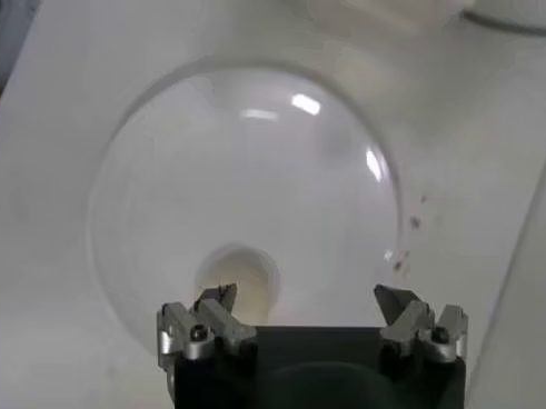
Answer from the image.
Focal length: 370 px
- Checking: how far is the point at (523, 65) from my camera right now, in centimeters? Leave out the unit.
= 44.7
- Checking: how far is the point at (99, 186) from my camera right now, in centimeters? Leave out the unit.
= 35.9
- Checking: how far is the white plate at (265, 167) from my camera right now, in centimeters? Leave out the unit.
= 39.3
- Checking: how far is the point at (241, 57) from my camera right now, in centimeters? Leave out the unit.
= 38.8
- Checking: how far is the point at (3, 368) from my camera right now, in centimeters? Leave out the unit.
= 35.8
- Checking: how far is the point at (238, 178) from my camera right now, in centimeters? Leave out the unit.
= 38.9
